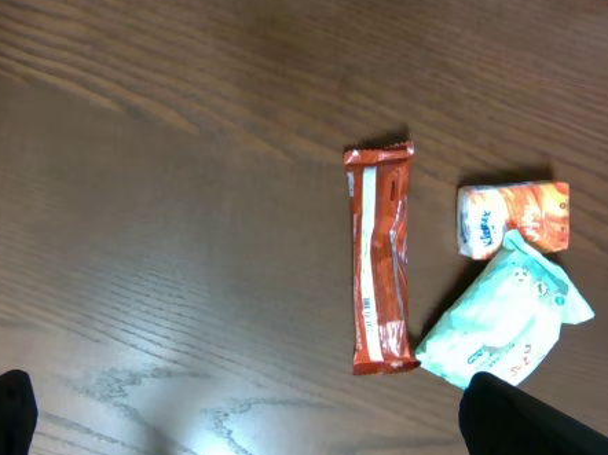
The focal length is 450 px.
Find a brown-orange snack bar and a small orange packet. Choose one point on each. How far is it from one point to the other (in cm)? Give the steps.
Brown-orange snack bar: pixel (378, 168), depth ≈ 33.6 cm
Small orange packet: pixel (526, 208), depth ≈ 32.6 cm
Gap in the image plane ≈ 11.0 cm
Depth gap = 33.6 − 32.6 = 1.0 cm
Distance = √(gap in the image plane² + depth gap²) = √(11.0² + 1.0²) = 11.0 cm
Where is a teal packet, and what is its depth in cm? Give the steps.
Pixel: (493, 336)
Opposite edges: (457, 384), (557, 265)
Size in the image = √((557 − 457)² + (384 − 265)²) = 155 px
True size ≈ 11.5 cm
Depth = focal length × true size / size in the image = 450 × 11.5 / 155 = 33.4 cm
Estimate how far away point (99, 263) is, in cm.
35.4
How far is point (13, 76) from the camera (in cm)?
34.0
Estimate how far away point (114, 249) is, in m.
0.35
